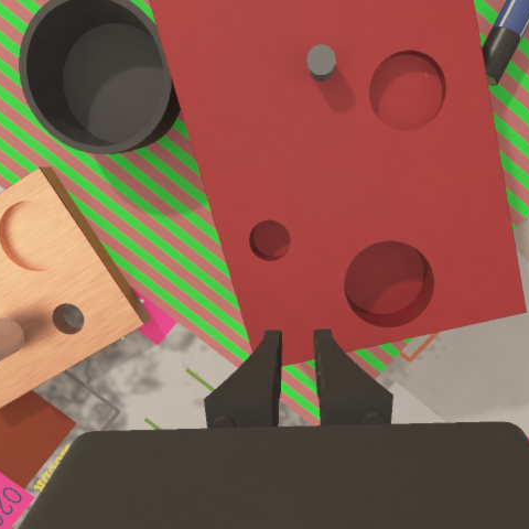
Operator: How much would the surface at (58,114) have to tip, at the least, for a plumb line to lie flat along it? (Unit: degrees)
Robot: 8°
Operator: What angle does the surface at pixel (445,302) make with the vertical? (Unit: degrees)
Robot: 90°
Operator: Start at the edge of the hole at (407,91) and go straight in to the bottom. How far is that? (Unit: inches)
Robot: 0.2 in
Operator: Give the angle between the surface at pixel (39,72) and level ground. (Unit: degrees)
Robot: 84°
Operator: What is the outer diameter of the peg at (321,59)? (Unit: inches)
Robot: 0.4 in
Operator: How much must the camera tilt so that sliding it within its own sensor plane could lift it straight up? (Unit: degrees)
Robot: 76°
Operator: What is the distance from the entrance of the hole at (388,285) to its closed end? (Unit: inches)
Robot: 0.7 in
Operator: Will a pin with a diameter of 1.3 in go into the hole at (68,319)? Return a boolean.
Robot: false
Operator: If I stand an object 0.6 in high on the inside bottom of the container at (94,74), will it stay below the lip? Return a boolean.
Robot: true
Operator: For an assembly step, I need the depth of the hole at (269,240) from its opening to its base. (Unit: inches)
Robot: 0.4 in
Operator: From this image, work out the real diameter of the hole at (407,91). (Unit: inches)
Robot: 1.1 in
